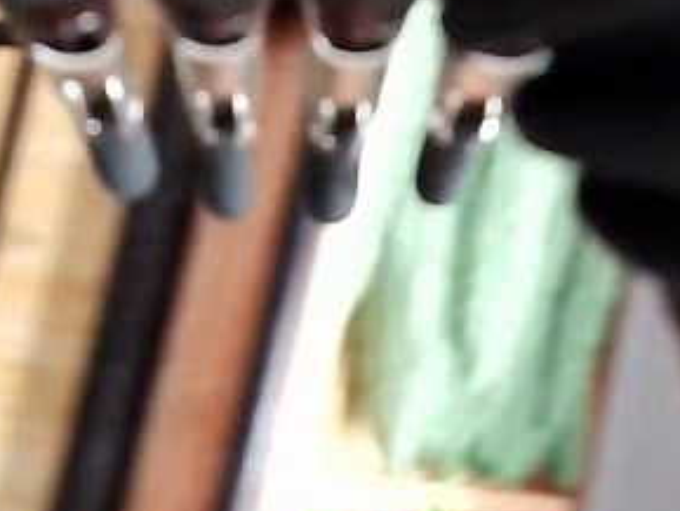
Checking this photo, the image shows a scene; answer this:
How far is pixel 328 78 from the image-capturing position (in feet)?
0.419

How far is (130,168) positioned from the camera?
13.9 centimetres

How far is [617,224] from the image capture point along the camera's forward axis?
0.086 meters

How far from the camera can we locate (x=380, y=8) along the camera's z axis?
0.282 ft

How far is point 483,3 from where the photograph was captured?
67 mm

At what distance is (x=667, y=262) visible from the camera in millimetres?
81

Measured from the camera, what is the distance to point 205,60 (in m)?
0.116
